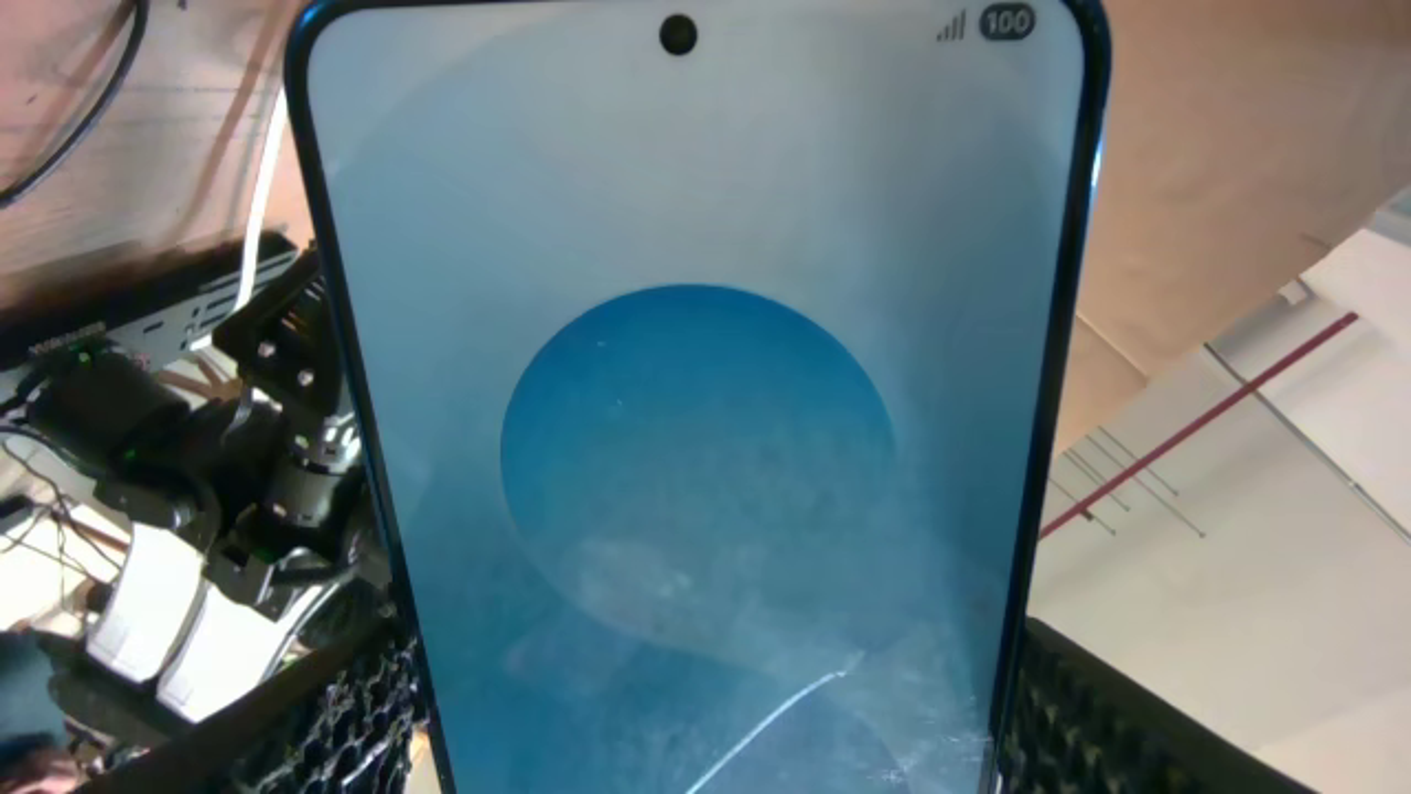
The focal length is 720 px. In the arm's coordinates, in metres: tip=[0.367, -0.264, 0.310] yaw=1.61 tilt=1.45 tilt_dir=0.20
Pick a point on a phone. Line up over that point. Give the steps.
Phone: pixel (702, 217)
Spot straight below the gripper: (703, 651)
Gap right in the picture: about 0.045 m
Gap up in the picture: about 0.008 m
Picture right, in the arm's axes = (cos(yaw), sin(yaw)) = (cos(1.61), sin(1.61)) = (-0.039, 0.999)
Picture up, in the arm's axes = (-sin(yaw), cos(yaw)) = (-0.999, -0.039)
Move = gap right * picture right + gap up * picture up = 0.045 * (-0.039, 0.999) + 0.008 * (-0.999, -0.039) = (-0.010, 0.045) m
Target = tip + move = (0.367, -0.264) + (-0.010, 0.045) = (0.357, -0.219) m
Length of the move = sqrt((-0.010)^2 + 0.045^2) = 0.046 m
Lined up to begin with (within 0.02 m)? 0.046 >= 0.02, so no
